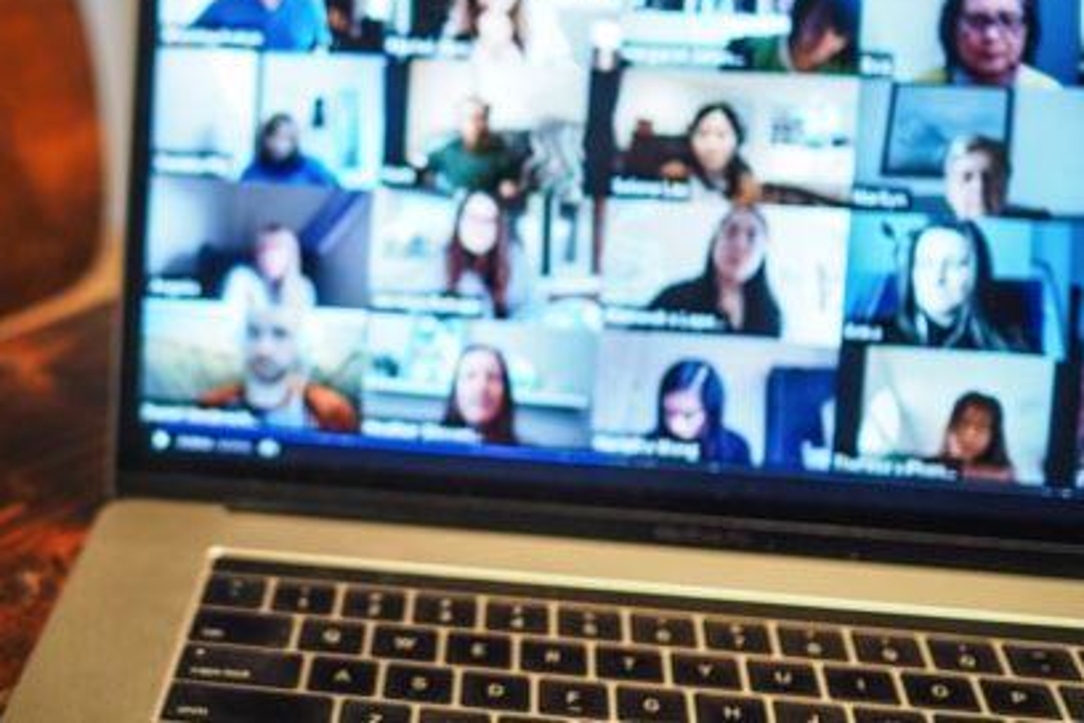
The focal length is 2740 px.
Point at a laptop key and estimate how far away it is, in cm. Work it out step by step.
Position in the image: (240, 665)
Opposite edges: (181, 660), (301, 671)
Apparent span = √((301 - 181)² + (671 - 660)²) = 121 px
Actual span ≈ 2.8 cm
Depth = focal length × actual span / apparent span = 2740 × 2.8 / 121 = 63.4 cm
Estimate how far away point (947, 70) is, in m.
0.672
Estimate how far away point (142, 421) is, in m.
0.710
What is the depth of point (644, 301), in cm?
68.8
